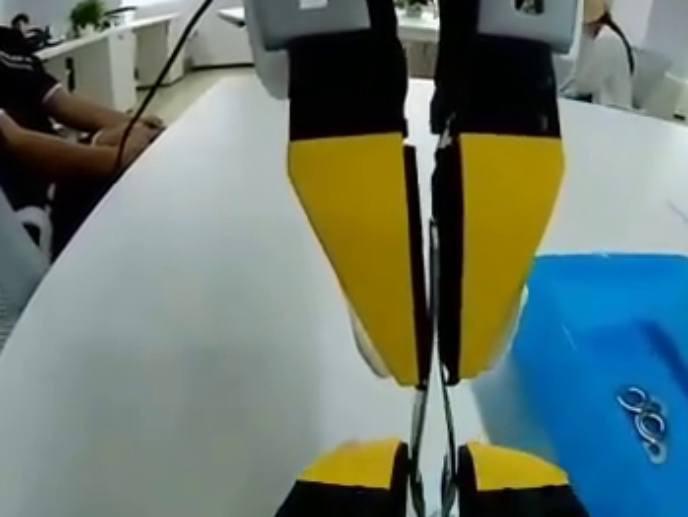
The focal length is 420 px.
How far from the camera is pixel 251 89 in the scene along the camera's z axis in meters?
0.615

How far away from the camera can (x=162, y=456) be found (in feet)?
0.493

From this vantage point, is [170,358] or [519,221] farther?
[170,358]

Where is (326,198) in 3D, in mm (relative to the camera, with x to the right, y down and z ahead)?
(-3, -11, 73)

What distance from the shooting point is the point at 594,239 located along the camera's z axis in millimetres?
287

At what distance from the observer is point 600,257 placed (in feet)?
0.580

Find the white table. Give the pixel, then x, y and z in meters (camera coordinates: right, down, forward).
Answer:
(140, 427), at (-0.095, 0.073, 0.161)

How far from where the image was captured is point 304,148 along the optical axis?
0.239 ft

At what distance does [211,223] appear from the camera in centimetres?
29.4

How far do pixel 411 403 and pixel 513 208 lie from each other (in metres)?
0.129

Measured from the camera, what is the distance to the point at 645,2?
256.2 centimetres

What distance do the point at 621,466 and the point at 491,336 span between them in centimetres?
8.6

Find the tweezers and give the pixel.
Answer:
(434, 413)

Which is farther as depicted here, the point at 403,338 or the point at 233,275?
the point at 233,275

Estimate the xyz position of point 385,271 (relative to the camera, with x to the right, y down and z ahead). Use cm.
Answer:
(0.7, 0.2, 7.3)

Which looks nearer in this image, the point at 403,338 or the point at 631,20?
the point at 403,338

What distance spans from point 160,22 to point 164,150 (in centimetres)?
390.3

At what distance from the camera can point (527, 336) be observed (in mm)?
178

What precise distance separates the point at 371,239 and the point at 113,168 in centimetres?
75.1
